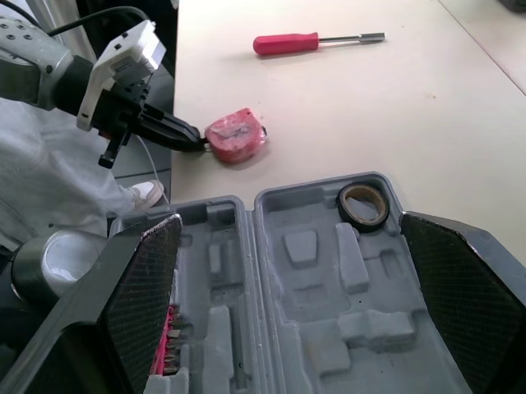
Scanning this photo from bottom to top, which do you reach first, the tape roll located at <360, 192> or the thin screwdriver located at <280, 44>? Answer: the tape roll
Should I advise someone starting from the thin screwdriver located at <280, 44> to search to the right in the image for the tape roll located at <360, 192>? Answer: yes
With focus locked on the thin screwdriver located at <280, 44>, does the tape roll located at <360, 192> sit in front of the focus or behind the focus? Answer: in front of the focus
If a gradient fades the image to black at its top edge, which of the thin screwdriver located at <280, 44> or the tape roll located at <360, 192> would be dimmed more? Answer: the thin screwdriver
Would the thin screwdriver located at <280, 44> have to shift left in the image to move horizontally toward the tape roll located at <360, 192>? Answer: no
